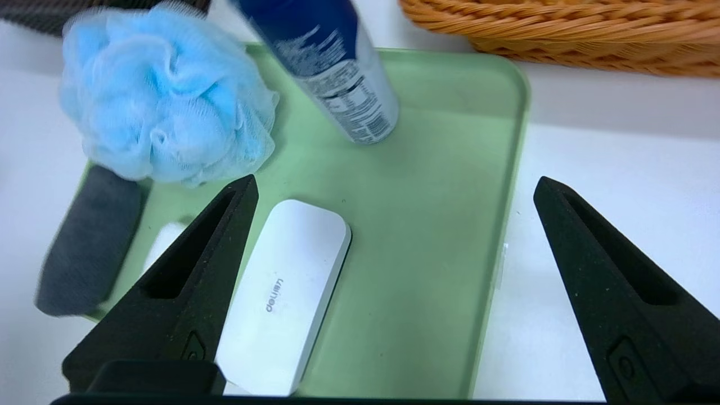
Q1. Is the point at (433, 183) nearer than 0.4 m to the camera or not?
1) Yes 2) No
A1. 1) Yes

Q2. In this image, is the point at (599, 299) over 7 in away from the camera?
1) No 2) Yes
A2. 1) No

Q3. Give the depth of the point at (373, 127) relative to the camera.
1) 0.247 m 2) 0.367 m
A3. 1) 0.247 m

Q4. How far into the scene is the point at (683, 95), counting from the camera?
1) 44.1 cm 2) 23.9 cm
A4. 2) 23.9 cm

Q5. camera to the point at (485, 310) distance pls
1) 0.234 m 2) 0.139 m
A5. 1) 0.234 m

